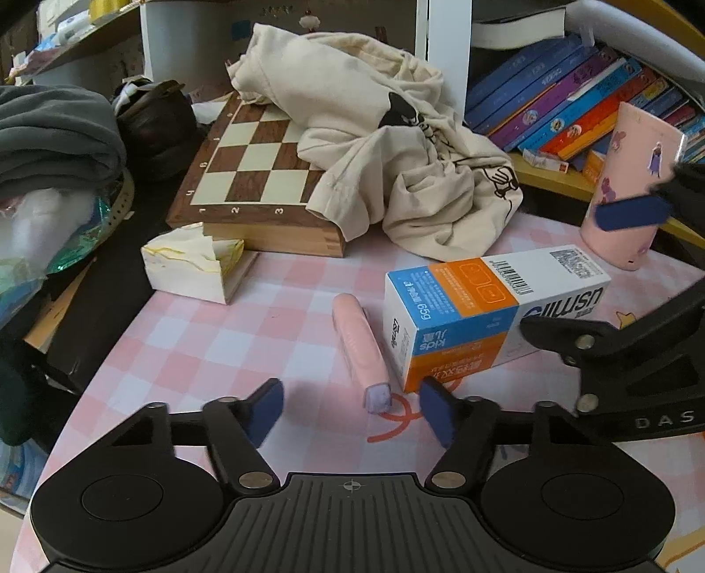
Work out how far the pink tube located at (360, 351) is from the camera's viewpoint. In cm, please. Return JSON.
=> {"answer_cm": 16.4}
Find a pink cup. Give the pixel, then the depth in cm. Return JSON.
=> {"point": [626, 190], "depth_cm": 21.7}
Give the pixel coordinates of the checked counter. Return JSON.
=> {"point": [198, 335]}
